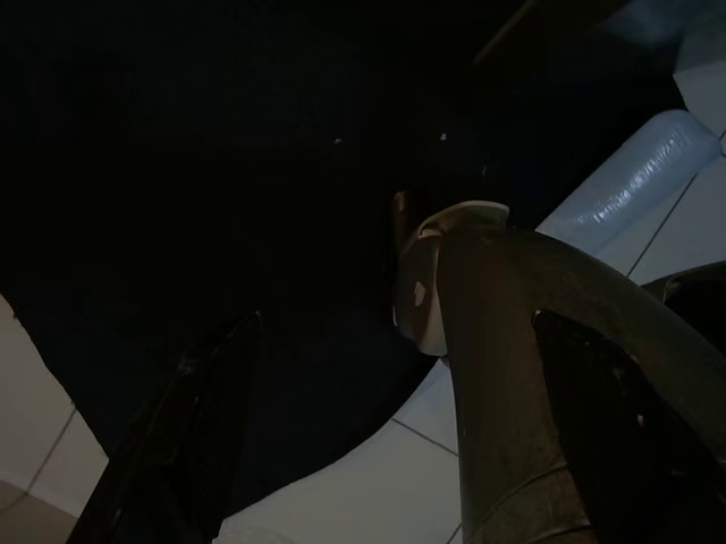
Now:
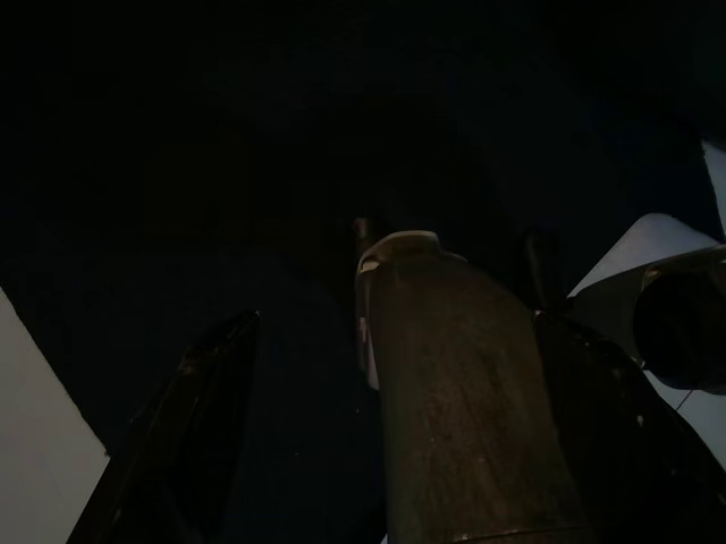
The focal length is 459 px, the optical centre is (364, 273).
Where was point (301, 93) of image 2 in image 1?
out of view
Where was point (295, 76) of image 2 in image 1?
out of view
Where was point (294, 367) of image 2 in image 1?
[212, 192]
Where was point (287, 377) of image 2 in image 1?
[205, 203]
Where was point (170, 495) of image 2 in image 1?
on the gripper
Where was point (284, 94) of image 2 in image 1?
out of view
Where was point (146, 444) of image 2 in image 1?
on the gripper
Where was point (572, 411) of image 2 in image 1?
on the gripper
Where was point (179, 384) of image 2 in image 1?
on the gripper
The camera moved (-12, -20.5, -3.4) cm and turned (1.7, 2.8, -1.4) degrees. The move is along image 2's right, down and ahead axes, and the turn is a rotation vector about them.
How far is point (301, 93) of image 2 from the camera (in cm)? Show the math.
Match in image 1: out of view, so can't triangulate
Depth by eye ~ 57.0 cm
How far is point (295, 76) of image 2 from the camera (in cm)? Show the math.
Match in image 1: out of view, so can't triangulate
Depth by eye ~ 56.6 cm
